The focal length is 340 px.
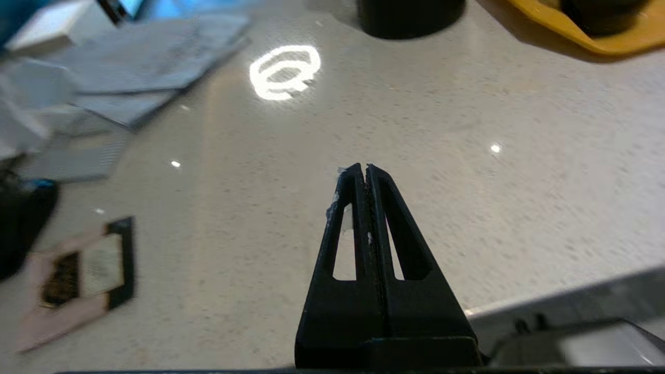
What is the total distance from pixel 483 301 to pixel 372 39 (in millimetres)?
330

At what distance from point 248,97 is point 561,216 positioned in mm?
327

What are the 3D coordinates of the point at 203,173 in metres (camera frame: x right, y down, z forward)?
(-0.125, -0.017, 0.329)

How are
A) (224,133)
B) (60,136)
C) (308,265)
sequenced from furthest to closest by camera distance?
1. (60,136)
2. (224,133)
3. (308,265)

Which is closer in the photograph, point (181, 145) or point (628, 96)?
point (628, 96)

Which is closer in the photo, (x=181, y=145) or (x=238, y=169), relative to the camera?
(x=238, y=169)

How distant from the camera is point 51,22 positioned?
7.056ft

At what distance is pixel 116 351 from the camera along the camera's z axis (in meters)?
0.24

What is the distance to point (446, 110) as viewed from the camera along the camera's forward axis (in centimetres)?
30.7

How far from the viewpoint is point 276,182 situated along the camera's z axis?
30.0cm

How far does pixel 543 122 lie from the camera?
0.28 metres

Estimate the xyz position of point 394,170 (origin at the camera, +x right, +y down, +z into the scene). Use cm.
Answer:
(5.2, -1.7, 27.8)

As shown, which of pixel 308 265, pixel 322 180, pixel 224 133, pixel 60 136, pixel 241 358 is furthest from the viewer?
pixel 60 136

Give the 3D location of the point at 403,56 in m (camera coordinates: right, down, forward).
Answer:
(0.080, -0.151, 0.375)

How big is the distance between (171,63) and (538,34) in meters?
0.47

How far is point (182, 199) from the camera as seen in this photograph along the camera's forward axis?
0.31 m

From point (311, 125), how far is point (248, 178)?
3.21 inches

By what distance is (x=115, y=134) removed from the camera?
404 millimetres

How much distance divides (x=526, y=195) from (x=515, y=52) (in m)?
0.18

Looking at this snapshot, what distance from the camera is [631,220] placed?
0.21m

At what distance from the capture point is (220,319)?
0.774 ft

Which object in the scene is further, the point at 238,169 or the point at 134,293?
the point at 238,169

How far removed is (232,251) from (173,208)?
8.6 cm
